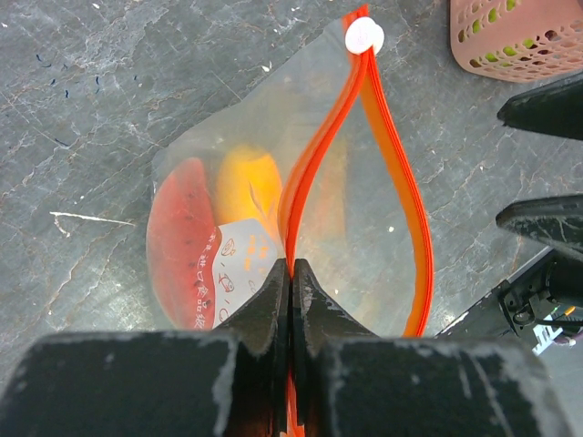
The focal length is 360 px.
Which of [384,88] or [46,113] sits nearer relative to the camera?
[46,113]

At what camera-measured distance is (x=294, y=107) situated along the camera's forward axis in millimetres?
371

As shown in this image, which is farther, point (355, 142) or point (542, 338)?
point (542, 338)

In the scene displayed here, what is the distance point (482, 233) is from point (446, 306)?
0.351 feet

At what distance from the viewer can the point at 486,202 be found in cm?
46.4

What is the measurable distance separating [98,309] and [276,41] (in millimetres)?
311

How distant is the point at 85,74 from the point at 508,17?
0.410 m

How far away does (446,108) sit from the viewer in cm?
43.9

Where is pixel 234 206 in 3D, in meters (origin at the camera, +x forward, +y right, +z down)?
(0.330, -0.058, -0.011)

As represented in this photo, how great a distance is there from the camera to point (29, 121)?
29.6 centimetres

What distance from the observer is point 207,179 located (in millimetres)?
335

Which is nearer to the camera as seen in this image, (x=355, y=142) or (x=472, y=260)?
(x=355, y=142)

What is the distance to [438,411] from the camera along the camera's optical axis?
29 mm

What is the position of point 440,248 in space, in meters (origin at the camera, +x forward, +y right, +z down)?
(0.440, 0.178, 0.037)

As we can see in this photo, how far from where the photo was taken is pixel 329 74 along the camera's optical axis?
0.381m

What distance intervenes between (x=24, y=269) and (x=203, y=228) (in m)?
0.152

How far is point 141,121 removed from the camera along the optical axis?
1.066ft

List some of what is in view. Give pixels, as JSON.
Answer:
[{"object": "zipper", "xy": [310, 164]}]
